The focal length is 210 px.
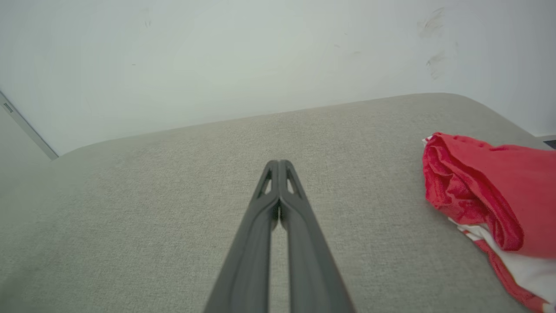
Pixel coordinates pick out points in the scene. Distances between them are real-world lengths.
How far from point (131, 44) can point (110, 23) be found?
7.2cm

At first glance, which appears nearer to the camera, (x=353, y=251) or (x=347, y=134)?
(x=353, y=251)

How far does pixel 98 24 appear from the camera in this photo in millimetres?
584

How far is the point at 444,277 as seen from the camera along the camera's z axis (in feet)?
0.583

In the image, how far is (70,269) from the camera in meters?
0.251

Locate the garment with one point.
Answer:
(486, 191)

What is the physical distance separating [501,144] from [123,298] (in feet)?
1.685

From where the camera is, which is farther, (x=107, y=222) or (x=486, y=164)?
(x=107, y=222)

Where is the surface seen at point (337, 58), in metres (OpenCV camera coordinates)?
(0.166, -0.263, 0.579)

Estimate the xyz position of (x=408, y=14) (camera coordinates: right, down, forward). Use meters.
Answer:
(0.319, -0.341, 0.502)

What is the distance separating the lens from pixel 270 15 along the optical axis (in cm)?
53.8

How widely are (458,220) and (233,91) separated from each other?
615mm

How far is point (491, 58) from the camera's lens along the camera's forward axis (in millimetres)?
527

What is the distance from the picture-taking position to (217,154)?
391 millimetres

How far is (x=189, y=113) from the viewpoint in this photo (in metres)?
0.719

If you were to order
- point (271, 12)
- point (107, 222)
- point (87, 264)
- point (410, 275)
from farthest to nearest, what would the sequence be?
1. point (271, 12)
2. point (107, 222)
3. point (87, 264)
4. point (410, 275)

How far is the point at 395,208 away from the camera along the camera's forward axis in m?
0.234

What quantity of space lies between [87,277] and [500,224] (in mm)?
428
